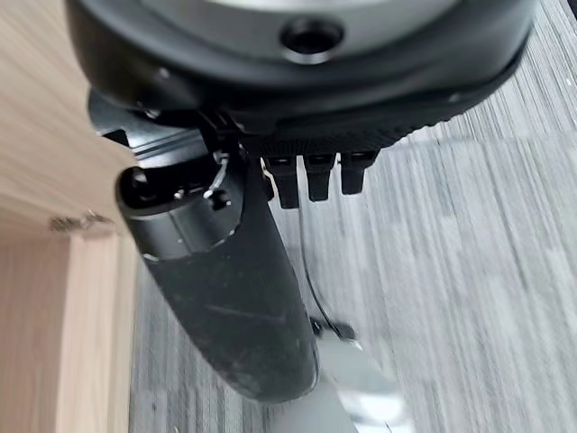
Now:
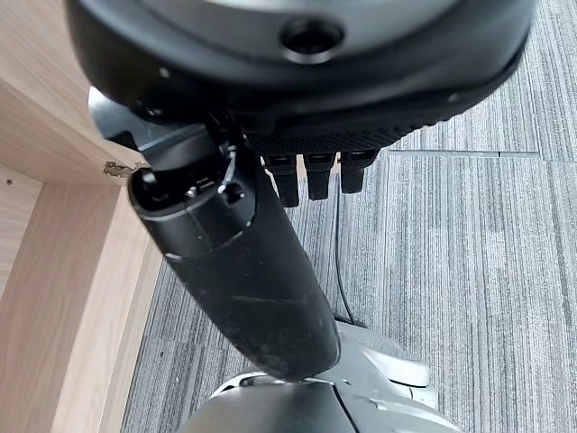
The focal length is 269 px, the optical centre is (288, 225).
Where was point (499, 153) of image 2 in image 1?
[446, 145]
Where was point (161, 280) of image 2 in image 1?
[138, 328]
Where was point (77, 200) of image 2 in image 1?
[26, 262]
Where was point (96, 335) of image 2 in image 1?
[78, 405]
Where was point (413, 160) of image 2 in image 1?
hidden
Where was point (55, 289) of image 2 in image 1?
[21, 364]
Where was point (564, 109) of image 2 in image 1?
hidden
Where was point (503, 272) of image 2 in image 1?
[467, 256]
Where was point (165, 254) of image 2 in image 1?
on the gripper
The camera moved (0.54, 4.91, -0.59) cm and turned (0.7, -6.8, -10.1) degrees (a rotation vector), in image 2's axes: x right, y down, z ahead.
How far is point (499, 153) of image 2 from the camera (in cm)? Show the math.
Same point in image 1: (446, 145)
Lens distortion: small
Without the rotation = (446, 145) rotated by (-0.7, 6.8, 10.1) degrees = (504, 176)
Disparity in y = 176 - 153 = 23 px
Pixels from centre = 176 - 225 = -49 px
Depth = (focal length * move down - pixels from centre * move ahead) / disparity = (269 * 4.91 - (-49) * (-0.59)) / 23 = (1320.79 - 28.91) / 23 = 1291.88 / 23 = 56.2 cm
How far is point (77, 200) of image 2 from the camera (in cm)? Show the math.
Same point in image 1: (26, 262)
Lens distortion: small
Without the rotation = (26, 262) rotated by (-0.7, 6.8, 10.1) degrees = (79, 222)
Disparity in y = 222 - 200 = 22 px
Pixels from centre = 222 - 225 = -3 px
Depth = (focal length * move down - pixels from centre * move ahead) / disparity = (269 * 4.91 - (-3) * (-0.59)) / 22 = (1320.79 - 1.77) / 22 = 1319.02 / 22 = 60.0 cm
